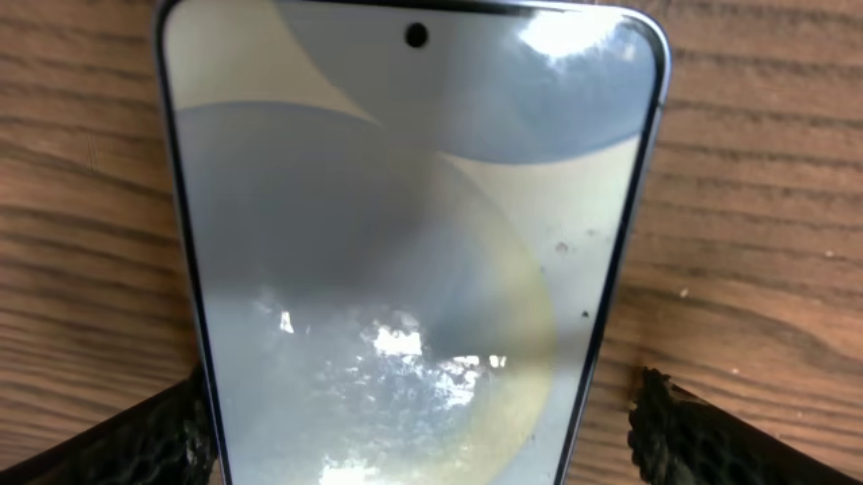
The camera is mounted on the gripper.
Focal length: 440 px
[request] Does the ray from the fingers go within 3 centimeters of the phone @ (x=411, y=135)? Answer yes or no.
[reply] no
